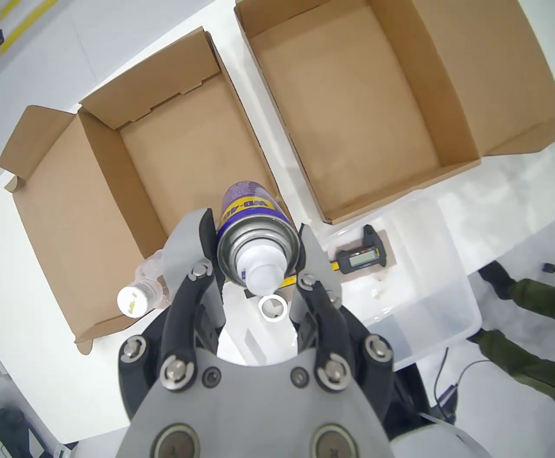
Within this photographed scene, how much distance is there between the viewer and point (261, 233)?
106mm

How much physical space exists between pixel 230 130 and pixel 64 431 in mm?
808

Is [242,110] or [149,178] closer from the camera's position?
[242,110]

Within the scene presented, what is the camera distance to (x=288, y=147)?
13.01 inches

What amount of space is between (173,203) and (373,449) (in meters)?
0.369

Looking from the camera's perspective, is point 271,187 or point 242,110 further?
point 271,187

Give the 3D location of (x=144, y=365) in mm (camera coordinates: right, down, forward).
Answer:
(-39, 44, 66)

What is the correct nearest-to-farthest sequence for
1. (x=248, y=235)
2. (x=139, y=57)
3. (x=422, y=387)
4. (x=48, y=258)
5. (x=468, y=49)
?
(x=248, y=235) → (x=468, y=49) → (x=139, y=57) → (x=48, y=258) → (x=422, y=387)

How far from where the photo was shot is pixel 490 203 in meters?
0.312

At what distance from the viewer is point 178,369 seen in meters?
0.059

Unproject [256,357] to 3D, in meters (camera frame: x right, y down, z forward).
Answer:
(-0.009, 0.178, 0.288)

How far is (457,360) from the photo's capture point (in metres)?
0.954

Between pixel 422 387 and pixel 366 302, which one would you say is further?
pixel 422 387

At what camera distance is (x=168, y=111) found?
0.334 meters

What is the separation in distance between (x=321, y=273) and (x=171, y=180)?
0.324 metres

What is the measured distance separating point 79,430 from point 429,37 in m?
1.001

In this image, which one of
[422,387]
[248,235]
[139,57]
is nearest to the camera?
[248,235]

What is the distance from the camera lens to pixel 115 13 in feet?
3.585

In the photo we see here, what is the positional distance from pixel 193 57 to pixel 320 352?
0.376m

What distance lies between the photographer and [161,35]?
1080 mm

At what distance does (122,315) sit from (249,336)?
0.221m

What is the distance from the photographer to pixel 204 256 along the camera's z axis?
10.3 cm

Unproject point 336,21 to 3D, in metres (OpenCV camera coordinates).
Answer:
(0.114, -0.324, 0.299)
